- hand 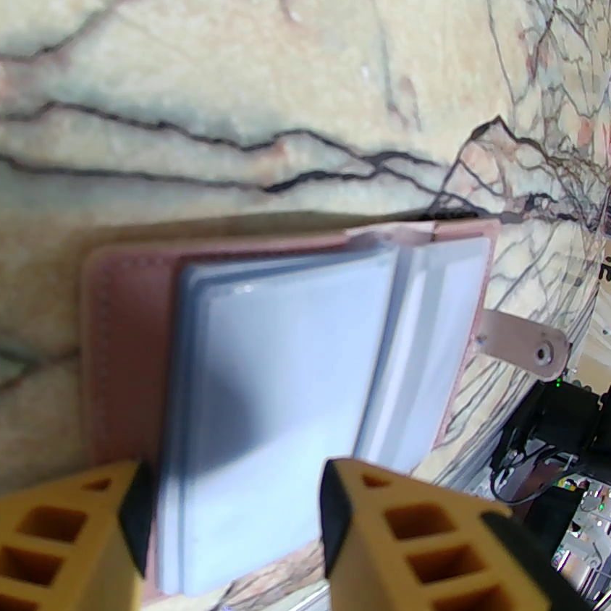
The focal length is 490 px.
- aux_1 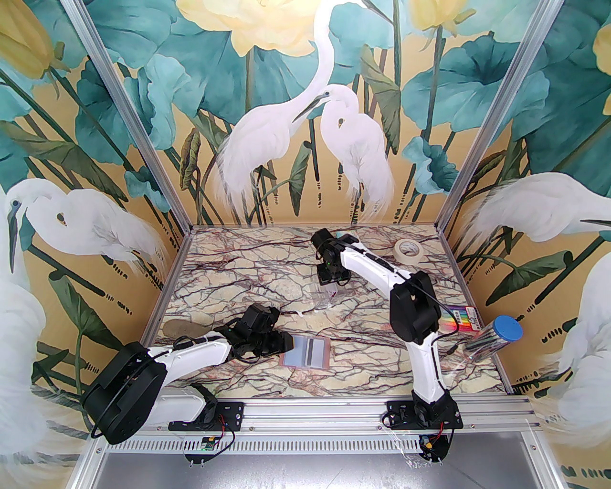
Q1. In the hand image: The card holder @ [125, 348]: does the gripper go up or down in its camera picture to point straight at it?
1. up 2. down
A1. 1. up

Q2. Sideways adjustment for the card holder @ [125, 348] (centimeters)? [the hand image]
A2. left 1.4 centimeters

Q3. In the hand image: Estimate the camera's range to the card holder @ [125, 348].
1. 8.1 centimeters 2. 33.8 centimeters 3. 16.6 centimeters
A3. 1. 8.1 centimeters

